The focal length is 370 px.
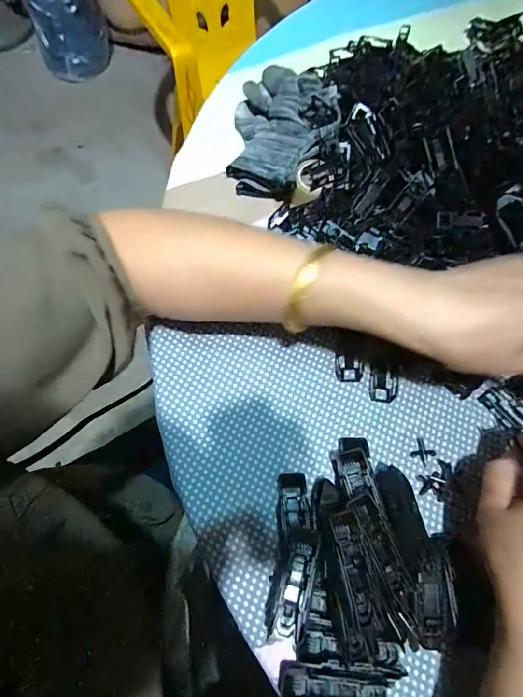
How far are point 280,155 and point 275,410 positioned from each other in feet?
0.795

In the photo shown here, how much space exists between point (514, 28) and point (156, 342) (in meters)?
0.557

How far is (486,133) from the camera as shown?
33.9cm

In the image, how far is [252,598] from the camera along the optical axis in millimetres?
227

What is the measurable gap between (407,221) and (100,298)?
267mm

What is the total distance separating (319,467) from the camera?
0.885 ft

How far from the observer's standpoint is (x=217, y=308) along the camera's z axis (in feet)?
0.863

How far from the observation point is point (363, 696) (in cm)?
20.1

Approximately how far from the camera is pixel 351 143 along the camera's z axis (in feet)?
1.232

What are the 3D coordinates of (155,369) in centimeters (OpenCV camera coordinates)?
(-8.7, 2.1, 30.2)

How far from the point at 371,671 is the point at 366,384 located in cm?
19.0

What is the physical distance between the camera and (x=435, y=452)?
0.281m

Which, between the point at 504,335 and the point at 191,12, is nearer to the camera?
the point at 504,335

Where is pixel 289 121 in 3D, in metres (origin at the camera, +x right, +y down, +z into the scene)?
(0.026, -0.214, 0.401)

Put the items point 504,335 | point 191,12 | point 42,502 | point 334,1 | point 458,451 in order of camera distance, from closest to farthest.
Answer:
1. point 504,335
2. point 42,502
3. point 458,451
4. point 334,1
5. point 191,12

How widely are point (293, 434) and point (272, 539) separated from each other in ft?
0.254

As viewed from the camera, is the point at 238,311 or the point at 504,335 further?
the point at 238,311

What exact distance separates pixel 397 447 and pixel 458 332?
107 millimetres

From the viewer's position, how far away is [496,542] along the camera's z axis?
0.197 m

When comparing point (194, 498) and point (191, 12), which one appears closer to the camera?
point (194, 498)

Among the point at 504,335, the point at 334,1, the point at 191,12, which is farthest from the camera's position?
the point at 191,12

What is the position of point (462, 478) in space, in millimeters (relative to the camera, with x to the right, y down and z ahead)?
(147, 98, 269)

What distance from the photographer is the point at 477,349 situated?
21.5 cm
